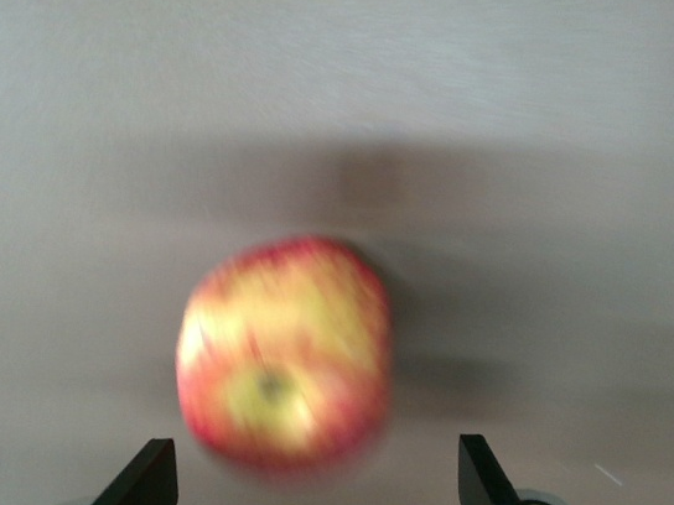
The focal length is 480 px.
the apple seen at (284, 350) depth (from camera) - 0.131m
sensor-to-surface at (138, 0) distance - 0.167m
the surface at (309, 485) or the surface at (643, 222) farther away - the surface at (309, 485)
nearer to lens (the surface at (456, 31) / the surface at (43, 473)) - the surface at (456, 31)
the surface at (652, 215) z-depth - 0.166m
d(the surface at (138, 0), the apple seen at (284, 350)) - 0.130m
3D distance between the surface at (309, 485) and the surface at (456, 31) - 0.193m
the surface at (610, 296) depth estimate - 0.175m
